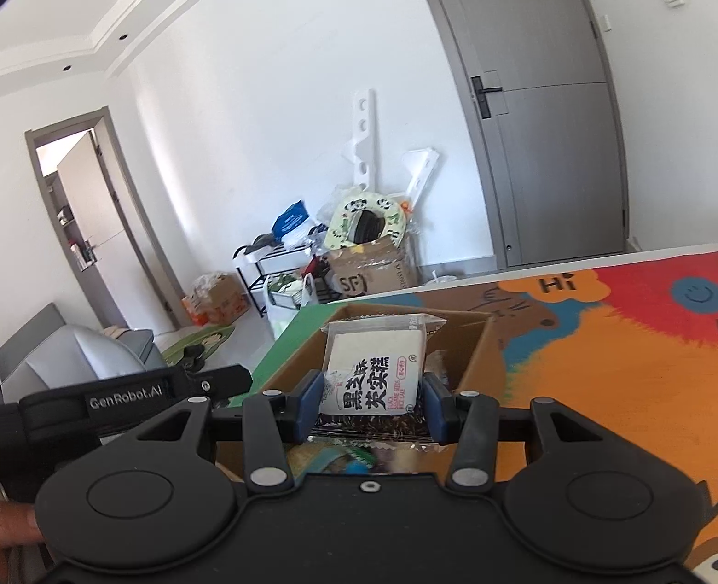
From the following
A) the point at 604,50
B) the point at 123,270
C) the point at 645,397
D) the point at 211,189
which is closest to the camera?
the point at 645,397

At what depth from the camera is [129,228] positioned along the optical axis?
2.33 m

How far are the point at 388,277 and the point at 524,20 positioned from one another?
1.59m

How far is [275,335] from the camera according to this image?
2.01 meters

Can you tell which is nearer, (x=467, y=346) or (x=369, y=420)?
(x=369, y=420)

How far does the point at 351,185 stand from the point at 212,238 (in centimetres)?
122.9

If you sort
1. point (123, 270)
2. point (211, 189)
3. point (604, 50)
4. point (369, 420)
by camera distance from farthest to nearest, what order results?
point (123, 270)
point (211, 189)
point (604, 50)
point (369, 420)

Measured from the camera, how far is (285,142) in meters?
1.90

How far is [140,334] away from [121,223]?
1474 mm

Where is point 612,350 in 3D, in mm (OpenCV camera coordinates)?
(269, 61, 289)

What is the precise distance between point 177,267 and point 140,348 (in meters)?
1.43

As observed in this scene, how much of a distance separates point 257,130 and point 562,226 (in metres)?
1.89

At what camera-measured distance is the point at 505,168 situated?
1626 mm

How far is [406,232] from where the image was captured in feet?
5.64

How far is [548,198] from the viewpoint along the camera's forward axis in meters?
1.63

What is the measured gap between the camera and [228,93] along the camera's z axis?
180.7cm

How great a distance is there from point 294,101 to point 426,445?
2042 mm

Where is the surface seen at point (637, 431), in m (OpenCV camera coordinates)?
(0.235, 0.118, 0.202)

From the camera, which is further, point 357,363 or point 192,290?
point 192,290

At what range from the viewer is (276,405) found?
9.7 cm

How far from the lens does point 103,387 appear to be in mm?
115

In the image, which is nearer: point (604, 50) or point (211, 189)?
point (604, 50)

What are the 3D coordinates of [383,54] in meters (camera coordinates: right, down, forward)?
(0.115, -1.247, 1.494)
